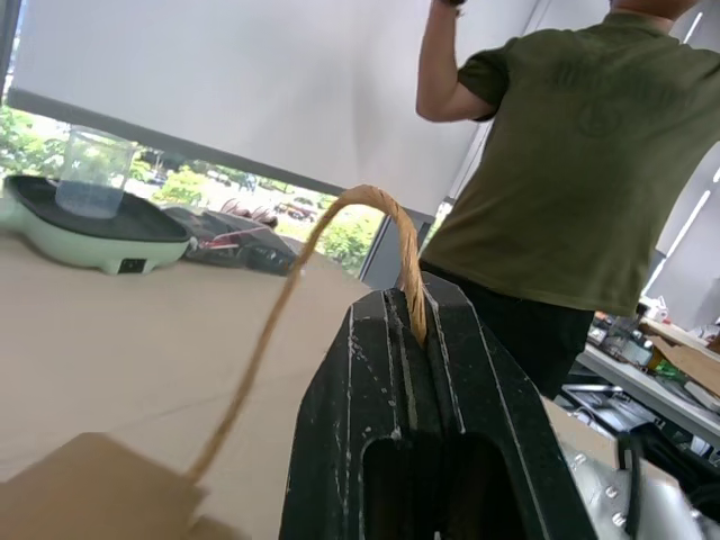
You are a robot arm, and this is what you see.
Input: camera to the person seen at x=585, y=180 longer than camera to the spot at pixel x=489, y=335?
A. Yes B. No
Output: A. Yes
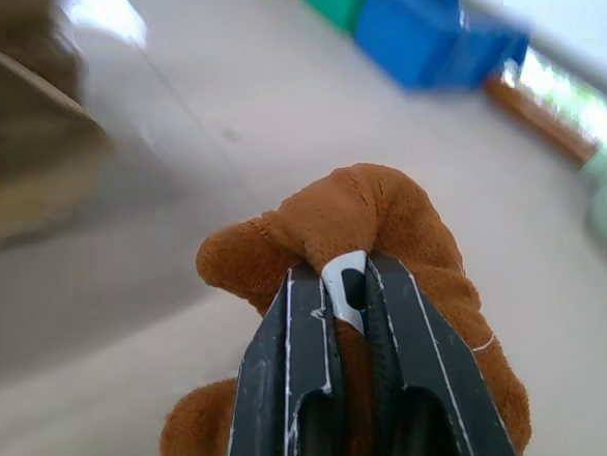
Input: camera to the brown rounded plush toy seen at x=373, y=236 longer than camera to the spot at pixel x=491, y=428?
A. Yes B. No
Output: A. Yes
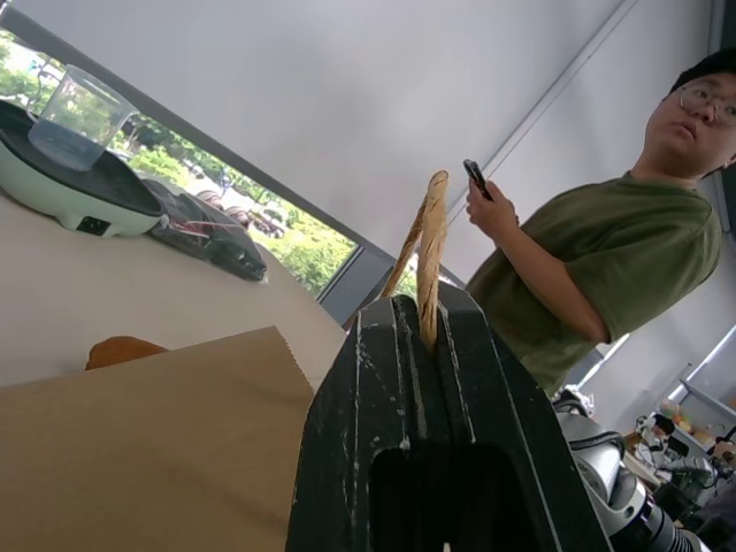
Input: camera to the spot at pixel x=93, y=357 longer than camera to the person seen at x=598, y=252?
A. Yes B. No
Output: B. No
